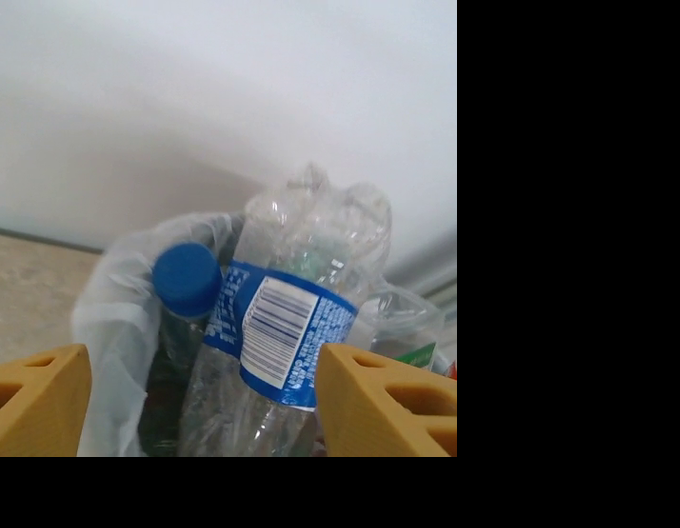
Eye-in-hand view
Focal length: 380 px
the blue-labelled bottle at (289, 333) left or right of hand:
Right.
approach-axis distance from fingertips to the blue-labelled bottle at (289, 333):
3.8 cm.
